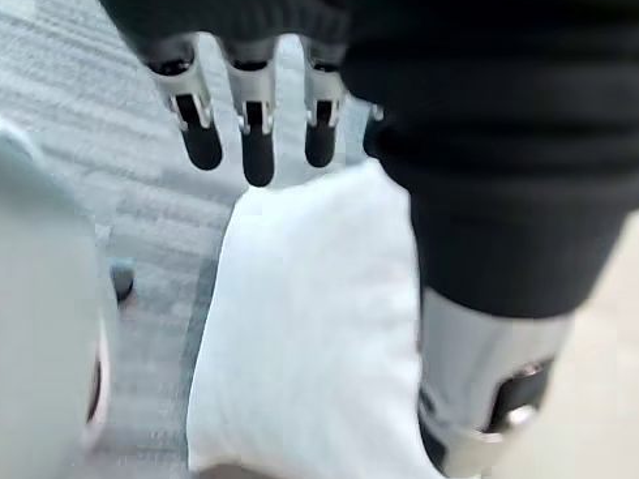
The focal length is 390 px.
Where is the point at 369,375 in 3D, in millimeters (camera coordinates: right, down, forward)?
(42, 117, 339)

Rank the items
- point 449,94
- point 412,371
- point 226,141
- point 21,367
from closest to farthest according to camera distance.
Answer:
point 449,94 → point 21,367 → point 412,371 → point 226,141

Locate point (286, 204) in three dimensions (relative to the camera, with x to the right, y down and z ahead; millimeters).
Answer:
(-43, -44, 487)

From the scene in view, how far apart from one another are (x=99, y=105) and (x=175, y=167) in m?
0.136

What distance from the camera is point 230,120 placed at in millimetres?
654

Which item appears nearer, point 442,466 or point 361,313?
point 442,466

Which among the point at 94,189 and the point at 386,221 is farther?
the point at 94,189

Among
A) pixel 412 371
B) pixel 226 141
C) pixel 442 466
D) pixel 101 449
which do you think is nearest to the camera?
pixel 442 466

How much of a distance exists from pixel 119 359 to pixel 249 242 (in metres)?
0.233

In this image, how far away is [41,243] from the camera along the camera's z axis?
0.178 meters

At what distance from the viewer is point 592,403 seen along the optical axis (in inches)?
13.09

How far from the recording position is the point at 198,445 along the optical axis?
505 mm

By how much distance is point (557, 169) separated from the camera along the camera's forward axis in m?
0.052

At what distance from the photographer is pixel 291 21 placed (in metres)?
0.072

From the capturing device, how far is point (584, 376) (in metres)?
0.339

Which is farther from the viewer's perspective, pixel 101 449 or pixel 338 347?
pixel 101 449

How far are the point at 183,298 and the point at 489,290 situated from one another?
0.549m

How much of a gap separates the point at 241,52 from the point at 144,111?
543 mm

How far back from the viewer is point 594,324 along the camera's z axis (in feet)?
1.152

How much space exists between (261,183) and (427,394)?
130 mm

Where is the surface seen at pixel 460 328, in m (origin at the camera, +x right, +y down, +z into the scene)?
(0.024, 0.015, 0.070)

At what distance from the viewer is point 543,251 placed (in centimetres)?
5.8

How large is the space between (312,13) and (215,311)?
1.574 ft
